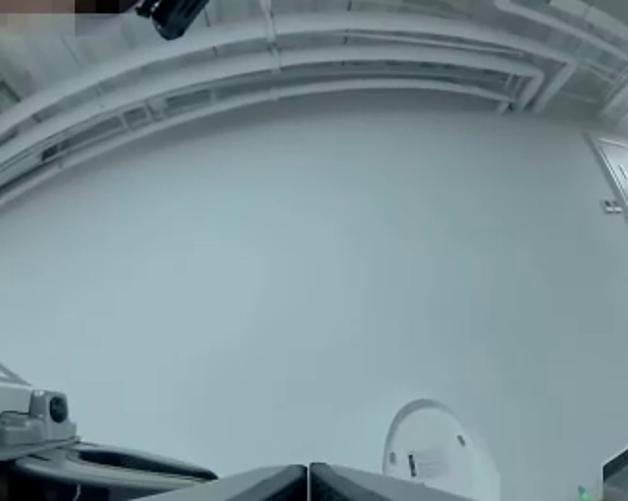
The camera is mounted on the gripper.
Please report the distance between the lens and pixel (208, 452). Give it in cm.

89.2cm

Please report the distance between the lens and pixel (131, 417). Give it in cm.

93.0cm

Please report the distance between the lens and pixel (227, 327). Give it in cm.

112.0cm

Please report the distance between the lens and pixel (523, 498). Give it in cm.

83.3cm

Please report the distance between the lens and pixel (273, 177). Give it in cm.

146.6cm

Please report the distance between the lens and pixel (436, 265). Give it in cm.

130.0cm

